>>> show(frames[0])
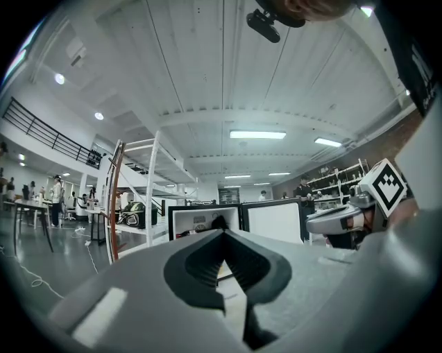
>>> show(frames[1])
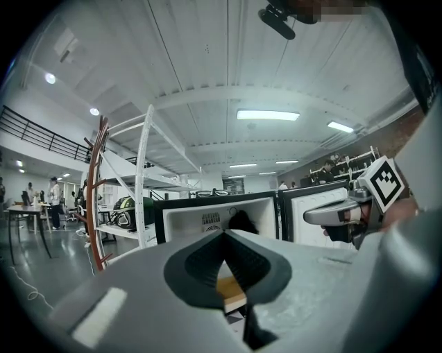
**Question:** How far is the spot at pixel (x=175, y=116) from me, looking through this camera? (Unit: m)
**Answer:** 1.90

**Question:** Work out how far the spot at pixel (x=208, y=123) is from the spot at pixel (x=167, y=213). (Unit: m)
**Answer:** 2.45

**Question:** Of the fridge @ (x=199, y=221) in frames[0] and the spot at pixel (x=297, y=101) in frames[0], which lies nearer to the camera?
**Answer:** fridge @ (x=199, y=221) in frames[0]

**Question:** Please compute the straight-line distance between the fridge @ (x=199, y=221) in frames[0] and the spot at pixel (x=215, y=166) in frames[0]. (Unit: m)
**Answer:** 3.65

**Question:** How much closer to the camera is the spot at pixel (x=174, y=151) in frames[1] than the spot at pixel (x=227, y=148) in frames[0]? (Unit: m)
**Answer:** 1.88

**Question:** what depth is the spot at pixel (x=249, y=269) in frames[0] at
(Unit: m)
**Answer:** 0.06

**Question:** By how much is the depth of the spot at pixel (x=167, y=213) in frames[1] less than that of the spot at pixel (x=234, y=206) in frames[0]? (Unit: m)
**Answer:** 0.40

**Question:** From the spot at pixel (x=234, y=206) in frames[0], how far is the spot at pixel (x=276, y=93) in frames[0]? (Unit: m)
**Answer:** 1.91

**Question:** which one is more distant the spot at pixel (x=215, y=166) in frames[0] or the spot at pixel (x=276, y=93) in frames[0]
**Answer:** spot at pixel (x=215, y=166) in frames[0]

